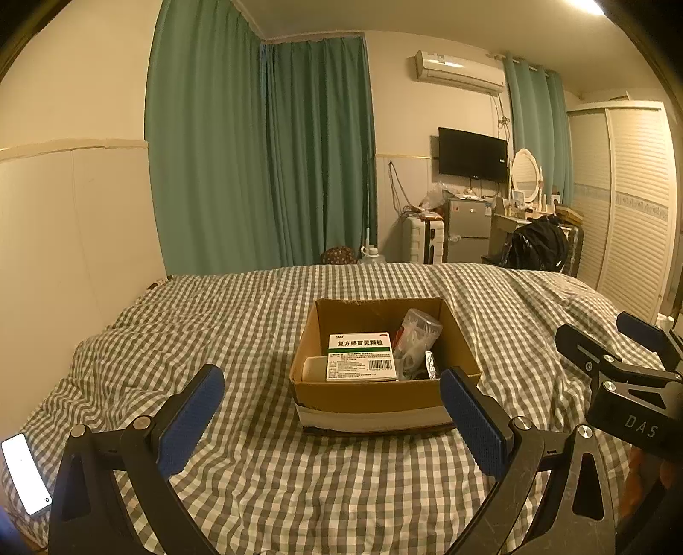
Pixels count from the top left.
- viewer distance to the surface at <431, 243>: 1.88 metres
- the surface at <210, 241> distance from lens: 1.20 metres
- the surface at <255, 169> depth: 1.78 metres
- the surface at <289, 170> distance from lens: 2.20 metres
- the surface at <366, 214>/the surface at <512, 349> farther from lens: the surface at <366, 214>
- camera range to the surface at <284, 436>: 0.31 metres
